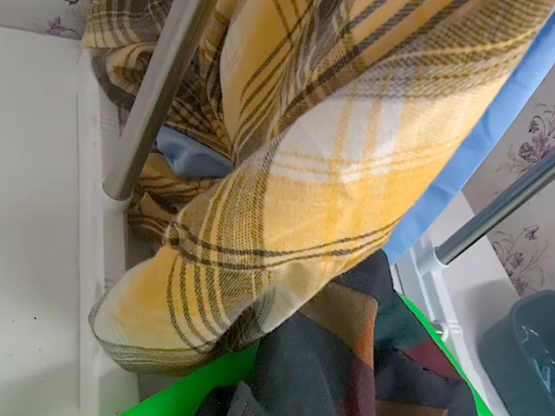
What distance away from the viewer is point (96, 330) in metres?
0.325

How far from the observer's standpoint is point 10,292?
1.379 ft

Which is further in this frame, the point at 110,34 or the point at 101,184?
the point at 110,34

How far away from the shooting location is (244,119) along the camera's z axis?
0.381 meters

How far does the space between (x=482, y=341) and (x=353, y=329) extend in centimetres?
42.5

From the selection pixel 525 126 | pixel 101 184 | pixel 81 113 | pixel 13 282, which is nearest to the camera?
pixel 13 282

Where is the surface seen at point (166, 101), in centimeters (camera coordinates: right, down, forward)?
(-7.3, -6.3, 38.7)

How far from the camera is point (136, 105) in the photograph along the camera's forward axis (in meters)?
0.392

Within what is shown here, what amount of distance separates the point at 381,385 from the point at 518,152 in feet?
2.175

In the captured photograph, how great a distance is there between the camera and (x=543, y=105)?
0.842 meters

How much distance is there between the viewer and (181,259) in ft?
0.839

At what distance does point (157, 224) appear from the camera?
18.47 inches

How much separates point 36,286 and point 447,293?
43.0 cm

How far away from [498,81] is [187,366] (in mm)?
251

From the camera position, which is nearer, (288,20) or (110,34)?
(288,20)

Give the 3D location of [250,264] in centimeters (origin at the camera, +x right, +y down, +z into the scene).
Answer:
(-1.1, 2.3, 23.1)

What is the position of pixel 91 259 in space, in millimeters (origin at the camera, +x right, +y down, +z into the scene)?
(-144, 40, 440)

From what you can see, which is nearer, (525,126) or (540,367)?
(540,367)

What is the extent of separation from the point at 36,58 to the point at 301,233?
1.481ft

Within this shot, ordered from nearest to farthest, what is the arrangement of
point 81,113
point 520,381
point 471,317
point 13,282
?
1. point 13,282
2. point 81,113
3. point 520,381
4. point 471,317

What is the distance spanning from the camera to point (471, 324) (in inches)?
26.87

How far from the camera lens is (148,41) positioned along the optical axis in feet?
1.624

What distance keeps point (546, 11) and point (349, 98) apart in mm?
60
